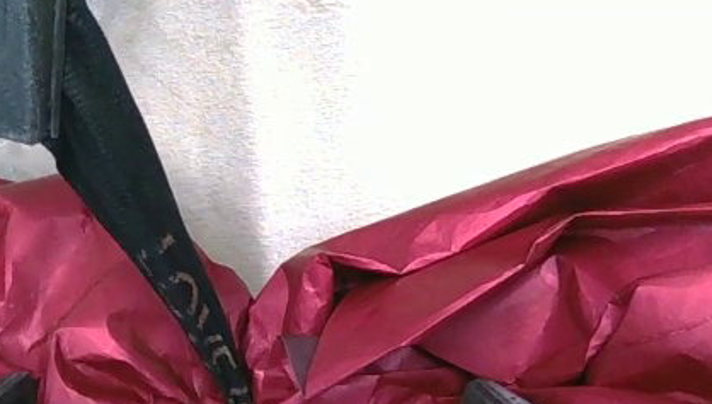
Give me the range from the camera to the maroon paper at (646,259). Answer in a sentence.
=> In camera coordinates, the maroon paper at (646,259) has a depth of 14.2 centimeters.
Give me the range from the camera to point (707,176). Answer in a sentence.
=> In camera coordinates, point (707,176) has a depth of 14.0 centimeters.
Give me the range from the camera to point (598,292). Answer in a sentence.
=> In camera coordinates, point (598,292) has a depth of 13.9 centimeters.
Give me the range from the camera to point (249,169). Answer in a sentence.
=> In camera coordinates, point (249,169) has a depth of 18.3 centimeters.
